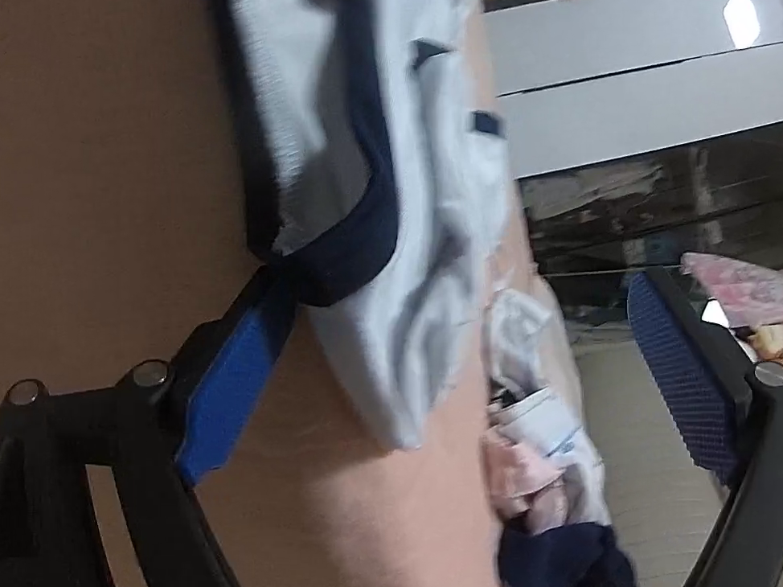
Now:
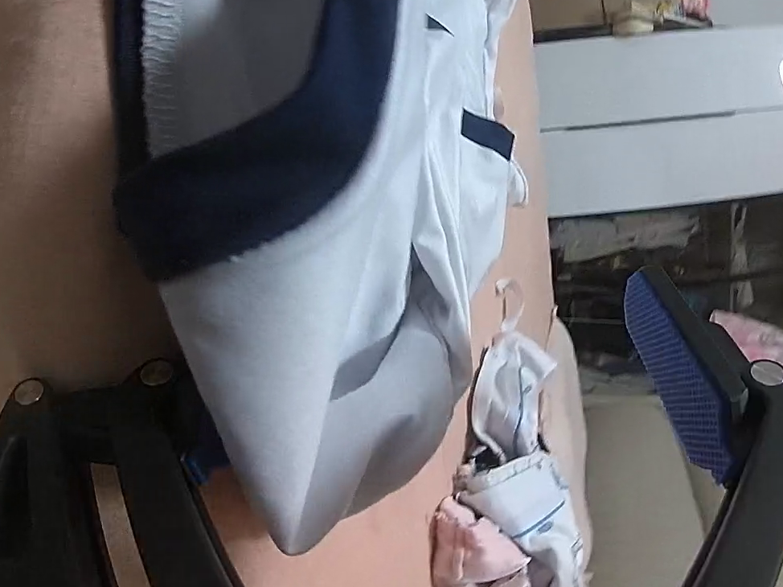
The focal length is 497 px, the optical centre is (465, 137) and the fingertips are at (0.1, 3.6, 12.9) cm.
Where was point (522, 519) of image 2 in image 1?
[550, 441]
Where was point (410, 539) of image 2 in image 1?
[470, 461]
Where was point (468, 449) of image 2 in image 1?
[491, 392]
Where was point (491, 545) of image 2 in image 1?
[531, 461]
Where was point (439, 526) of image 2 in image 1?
[487, 451]
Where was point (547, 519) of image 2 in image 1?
[568, 440]
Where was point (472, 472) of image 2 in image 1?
[500, 408]
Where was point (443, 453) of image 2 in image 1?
[475, 394]
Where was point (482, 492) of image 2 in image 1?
[512, 422]
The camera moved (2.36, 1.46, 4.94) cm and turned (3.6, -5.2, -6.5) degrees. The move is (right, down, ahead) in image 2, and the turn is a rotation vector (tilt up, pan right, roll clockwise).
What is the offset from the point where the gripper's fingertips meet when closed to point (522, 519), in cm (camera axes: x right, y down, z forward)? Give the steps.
Same point in image 1: (550, 441)
Lens distortion: too large to triangulate
Depth ≈ 20.9 cm
Right of the camera ≈ 3.1 cm
Down from the camera ≈ 20.8 cm
Offset = (right, down, depth) - fingertips = (3.1, 20.8, 20.9) - (0.1, 3.6, 12.9) = (3.0, 17.2, 8.0) cm
Would closing now pinch that exact spot? no
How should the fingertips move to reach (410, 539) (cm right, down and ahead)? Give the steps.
Same point in image 1: (470, 461)
Lens distortion: too large to triangulate
Depth ≈ 14.3 cm
Right of the camera ≈ -2.1 cm
Down from the camera ≈ 15.5 cm
Offset = (right, down, depth) - fingertips = (-2.1, 15.5, 14.3) - (0.1, 3.6, 12.9) = (-2.2, 11.9, 1.4) cm
Would closing now pinch that exact spot? no
